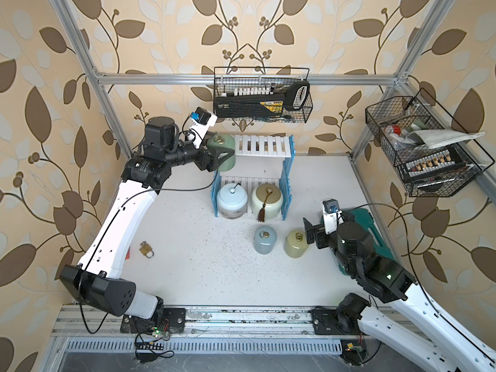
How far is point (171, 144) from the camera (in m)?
0.54
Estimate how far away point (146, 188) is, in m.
0.47
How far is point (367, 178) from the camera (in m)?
1.19
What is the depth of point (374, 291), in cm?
49.3
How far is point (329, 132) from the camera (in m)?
1.14
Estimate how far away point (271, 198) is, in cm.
91.3
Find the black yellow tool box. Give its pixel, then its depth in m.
(242, 105), 0.843 m
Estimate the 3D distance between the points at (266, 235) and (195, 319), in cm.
35.9
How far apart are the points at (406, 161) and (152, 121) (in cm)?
76.4
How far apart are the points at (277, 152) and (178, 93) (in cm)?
49.3
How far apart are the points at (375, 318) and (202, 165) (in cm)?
59.7
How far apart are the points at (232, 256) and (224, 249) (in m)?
0.04
